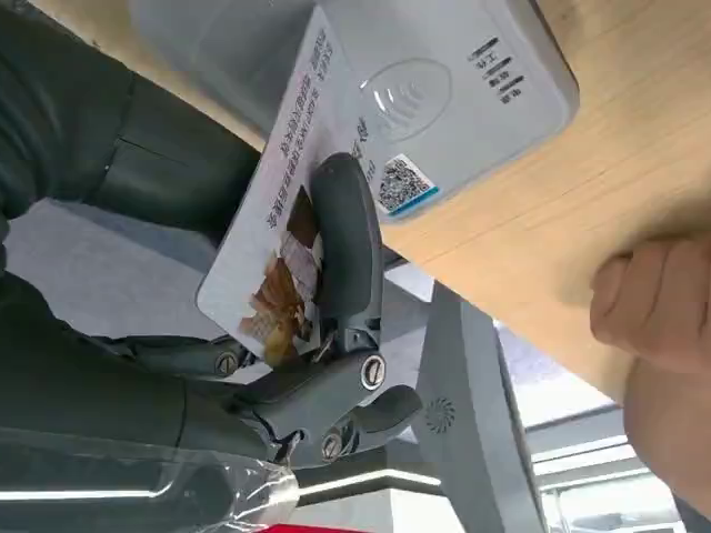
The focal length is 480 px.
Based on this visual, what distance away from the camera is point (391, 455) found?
2.869 meters

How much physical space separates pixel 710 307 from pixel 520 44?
0.192 metres

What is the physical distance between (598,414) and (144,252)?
9.866ft

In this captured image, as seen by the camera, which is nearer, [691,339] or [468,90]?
[468,90]

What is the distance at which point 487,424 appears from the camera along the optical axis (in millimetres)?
1183

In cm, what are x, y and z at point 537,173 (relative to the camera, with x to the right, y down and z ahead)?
(8.4, -4.3, 22.5)

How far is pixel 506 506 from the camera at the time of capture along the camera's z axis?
1076 mm

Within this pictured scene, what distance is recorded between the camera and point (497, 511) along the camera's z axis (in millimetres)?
1030

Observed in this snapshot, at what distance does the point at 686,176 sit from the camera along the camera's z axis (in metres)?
0.233

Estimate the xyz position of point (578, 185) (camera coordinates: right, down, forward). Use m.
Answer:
(0.107, -0.039, 0.234)

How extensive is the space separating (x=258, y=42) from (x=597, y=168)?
0.168 metres

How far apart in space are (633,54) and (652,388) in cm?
32.9

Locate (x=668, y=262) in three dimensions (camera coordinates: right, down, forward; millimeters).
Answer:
(168, -2, 261)

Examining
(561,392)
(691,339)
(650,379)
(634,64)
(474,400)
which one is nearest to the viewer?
(634,64)

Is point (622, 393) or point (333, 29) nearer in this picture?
point (333, 29)

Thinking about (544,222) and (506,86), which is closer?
(506,86)

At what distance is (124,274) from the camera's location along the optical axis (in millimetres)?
1414

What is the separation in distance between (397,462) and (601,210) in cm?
287.7

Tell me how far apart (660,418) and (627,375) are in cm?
4.3

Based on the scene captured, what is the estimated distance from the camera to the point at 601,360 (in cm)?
41.4

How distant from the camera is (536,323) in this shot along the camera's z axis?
34.9 cm

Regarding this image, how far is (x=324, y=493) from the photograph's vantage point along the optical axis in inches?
119.02

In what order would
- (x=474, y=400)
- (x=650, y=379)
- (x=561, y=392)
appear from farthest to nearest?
(x=561, y=392) > (x=474, y=400) > (x=650, y=379)
